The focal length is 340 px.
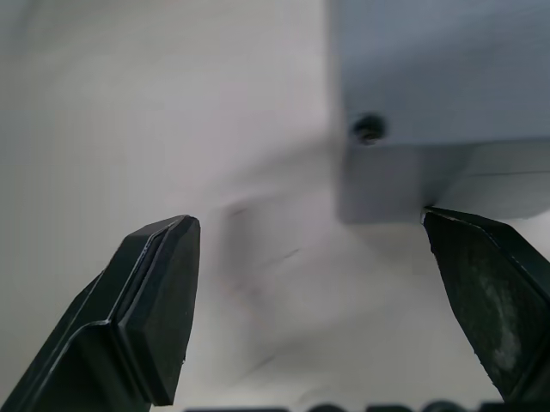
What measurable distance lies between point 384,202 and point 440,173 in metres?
0.022

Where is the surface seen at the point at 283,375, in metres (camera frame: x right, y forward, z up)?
(0.002, 0.107, -0.055)

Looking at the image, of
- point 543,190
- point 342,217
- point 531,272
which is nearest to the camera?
point 531,272

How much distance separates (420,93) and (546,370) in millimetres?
56

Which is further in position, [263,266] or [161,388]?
[263,266]

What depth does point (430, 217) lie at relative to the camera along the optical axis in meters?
0.096

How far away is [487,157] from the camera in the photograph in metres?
0.070

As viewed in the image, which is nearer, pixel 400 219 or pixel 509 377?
pixel 509 377

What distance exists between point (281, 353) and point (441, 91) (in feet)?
0.292

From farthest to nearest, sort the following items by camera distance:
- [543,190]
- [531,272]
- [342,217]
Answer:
[342,217]
[543,190]
[531,272]

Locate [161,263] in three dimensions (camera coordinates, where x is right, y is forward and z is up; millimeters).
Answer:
(-23, 68, -12)

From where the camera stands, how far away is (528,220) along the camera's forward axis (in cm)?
11.0

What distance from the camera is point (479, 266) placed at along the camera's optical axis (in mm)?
74

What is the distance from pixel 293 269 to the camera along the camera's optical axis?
0.396 ft

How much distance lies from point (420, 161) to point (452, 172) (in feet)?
0.039

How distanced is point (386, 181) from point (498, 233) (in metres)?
0.027

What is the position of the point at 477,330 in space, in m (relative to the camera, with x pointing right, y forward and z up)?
(0.046, 0.075, -0.029)

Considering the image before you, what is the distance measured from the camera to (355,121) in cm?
6.5

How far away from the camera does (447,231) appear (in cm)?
8.8

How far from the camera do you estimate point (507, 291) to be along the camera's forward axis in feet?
0.215

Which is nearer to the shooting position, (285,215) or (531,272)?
(531,272)

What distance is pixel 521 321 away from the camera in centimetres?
6.2
